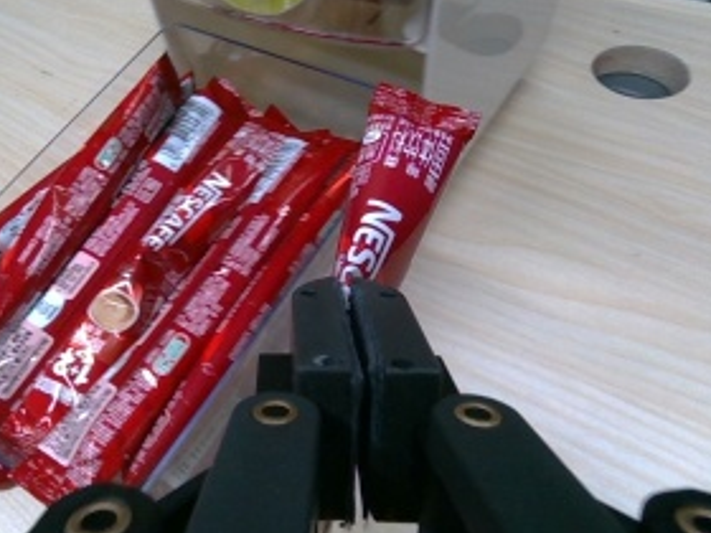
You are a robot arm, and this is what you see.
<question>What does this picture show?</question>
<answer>A black gripper holds a red stick packet beside a clear container of similar packets on a pale table.</answer>
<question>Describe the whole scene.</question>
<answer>A black two-fingered gripper reaches in from the bottom and pinches the end of a red Nescafé stick packet. To the left, a clear container holds several more red packets lying side by side. The pale wood-grain surface has a round hole in it at the upper right.</answer>
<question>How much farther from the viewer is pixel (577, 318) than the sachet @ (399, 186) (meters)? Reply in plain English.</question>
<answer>0.116 m farther.</answer>
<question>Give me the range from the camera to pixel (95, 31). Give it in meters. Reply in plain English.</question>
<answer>Around 0.374 m.</answer>
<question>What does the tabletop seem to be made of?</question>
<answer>Pale wood or wood-look laminate</answer>
